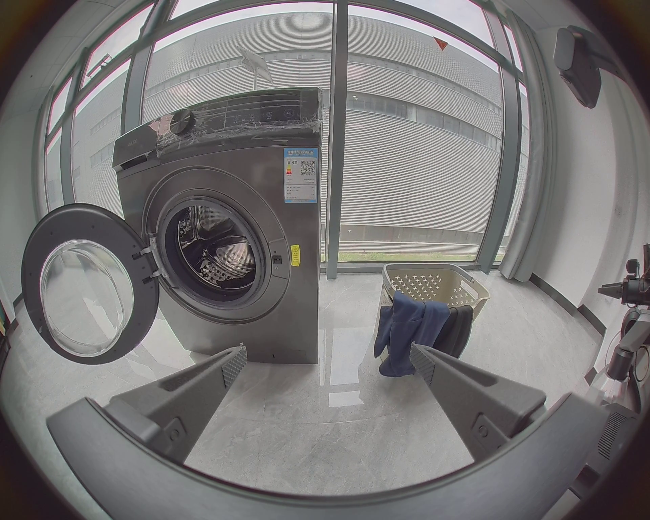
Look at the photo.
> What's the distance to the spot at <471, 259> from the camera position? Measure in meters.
1.449 meters.
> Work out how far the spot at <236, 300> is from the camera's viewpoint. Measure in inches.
18.7 inches.
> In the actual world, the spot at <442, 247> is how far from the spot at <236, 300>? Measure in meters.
1.578 meters.
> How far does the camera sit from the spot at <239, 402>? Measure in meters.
0.468 meters.
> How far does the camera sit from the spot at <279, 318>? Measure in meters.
0.499 meters.
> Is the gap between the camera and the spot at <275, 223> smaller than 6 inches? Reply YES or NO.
NO.
